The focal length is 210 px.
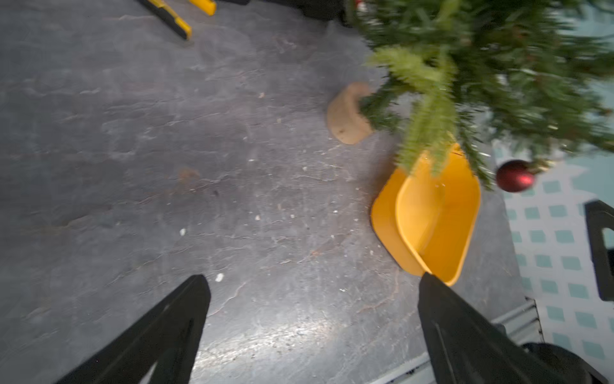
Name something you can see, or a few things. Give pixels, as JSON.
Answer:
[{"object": "small dark red ball", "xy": [515, 175]}]

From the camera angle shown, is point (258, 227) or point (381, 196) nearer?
point (258, 227)

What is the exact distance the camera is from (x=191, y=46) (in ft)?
0.86

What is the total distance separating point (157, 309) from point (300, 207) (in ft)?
0.73

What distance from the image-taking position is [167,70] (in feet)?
0.80

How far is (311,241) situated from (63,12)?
344 mm

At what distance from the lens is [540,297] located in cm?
58.1

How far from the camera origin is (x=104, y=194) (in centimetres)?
19.9

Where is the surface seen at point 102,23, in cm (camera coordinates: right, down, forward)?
(-21.5, -15.9, 22.2)

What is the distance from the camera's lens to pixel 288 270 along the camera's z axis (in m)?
0.27

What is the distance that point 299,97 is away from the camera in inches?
12.92

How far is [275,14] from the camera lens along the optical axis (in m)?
0.34

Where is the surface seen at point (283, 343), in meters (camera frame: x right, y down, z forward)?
(-0.031, 0.170, 0.249)

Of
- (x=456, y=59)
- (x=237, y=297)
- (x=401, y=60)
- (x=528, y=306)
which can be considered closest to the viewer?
(x=401, y=60)

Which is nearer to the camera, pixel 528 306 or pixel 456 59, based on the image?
pixel 456 59

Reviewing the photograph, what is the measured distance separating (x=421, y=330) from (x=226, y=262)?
336 mm

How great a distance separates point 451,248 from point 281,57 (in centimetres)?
40.7

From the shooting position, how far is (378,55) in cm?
14.8
